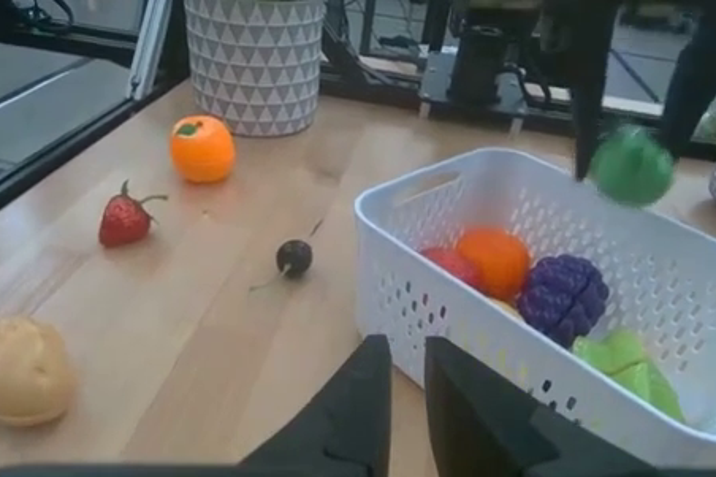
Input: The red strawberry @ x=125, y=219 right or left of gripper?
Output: left
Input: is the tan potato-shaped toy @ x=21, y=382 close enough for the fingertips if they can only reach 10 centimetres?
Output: no
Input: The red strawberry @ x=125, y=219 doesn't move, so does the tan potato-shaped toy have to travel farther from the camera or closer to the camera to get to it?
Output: farther
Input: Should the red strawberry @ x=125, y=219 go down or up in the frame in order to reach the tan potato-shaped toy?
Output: down
